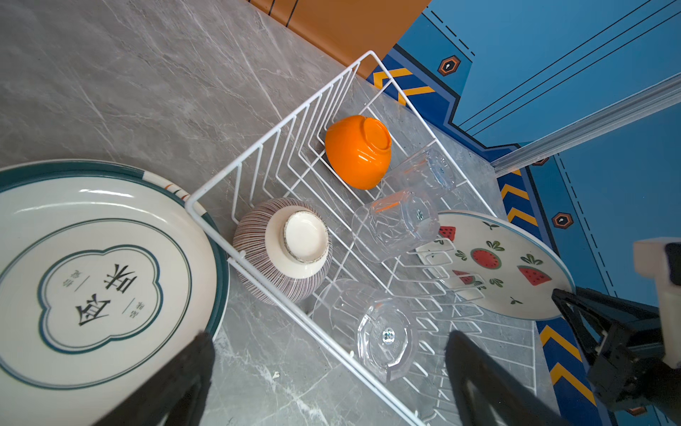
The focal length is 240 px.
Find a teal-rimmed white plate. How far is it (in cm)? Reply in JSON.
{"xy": [99, 269], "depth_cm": 18.8}
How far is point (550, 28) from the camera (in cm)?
46.5
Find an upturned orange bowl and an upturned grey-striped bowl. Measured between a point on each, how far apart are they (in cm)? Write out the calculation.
Upturned orange bowl: at (357, 151), depth: about 33.3 cm
Upturned grey-striped bowl: at (287, 247), depth: about 21.5 cm
Difference across the image: about 13.1 cm
Depth difference = 33.3 - 21.5 = 11.8 cm
Straight-line distance = sqrt(difference across the image^2 + depth difference^2) = sqrt(13.1^2 + 11.8^2) = 17.6 cm
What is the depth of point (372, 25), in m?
0.47
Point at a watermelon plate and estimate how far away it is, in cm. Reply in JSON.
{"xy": [497, 265], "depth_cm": 33.5}
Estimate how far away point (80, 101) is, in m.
0.23
